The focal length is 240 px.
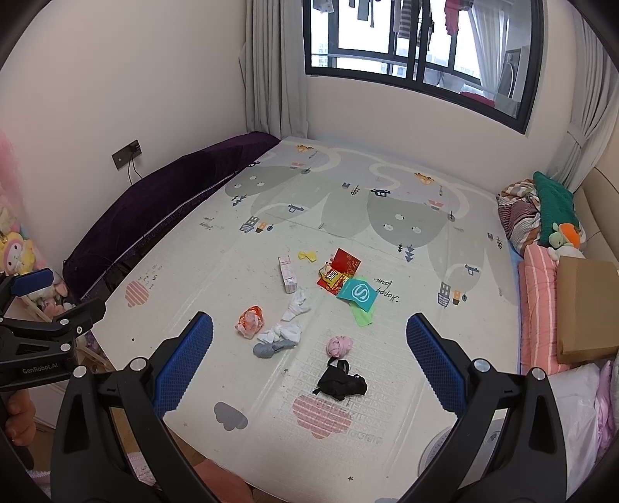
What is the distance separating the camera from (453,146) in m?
1.197

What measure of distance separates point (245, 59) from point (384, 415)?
6.534ft

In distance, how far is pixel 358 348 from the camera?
64.6cm

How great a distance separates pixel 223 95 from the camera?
1.289 meters

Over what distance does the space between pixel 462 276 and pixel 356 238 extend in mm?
462

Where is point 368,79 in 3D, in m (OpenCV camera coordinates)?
(0.383, -1.100, 1.220)

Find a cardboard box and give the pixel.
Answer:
(584, 306)

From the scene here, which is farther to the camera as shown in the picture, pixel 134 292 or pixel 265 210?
pixel 265 210

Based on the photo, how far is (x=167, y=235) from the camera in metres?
0.971

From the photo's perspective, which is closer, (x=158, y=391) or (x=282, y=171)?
(x=158, y=391)

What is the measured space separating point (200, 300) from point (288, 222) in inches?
18.68

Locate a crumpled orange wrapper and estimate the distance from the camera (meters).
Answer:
[250,321], 0.663 meters

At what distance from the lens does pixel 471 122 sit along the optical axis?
1.036 meters

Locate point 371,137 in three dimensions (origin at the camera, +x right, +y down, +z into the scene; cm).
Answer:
(41.3, -75.0, 144.1)

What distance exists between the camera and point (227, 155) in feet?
4.064

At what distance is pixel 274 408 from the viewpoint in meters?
0.528

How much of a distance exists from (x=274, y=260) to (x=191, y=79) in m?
1.206

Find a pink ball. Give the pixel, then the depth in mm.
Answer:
(339, 345), 613 mm

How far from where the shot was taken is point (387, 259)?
2.807 feet

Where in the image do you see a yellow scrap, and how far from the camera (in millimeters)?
(306, 255), 875 millimeters

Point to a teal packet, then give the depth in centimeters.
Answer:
(360,294), 73.8 centimeters

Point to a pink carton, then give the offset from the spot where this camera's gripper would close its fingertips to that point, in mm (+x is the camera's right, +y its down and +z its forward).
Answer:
(287, 274), offset (-73, 44, 638)

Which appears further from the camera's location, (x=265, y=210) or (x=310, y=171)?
(x=310, y=171)
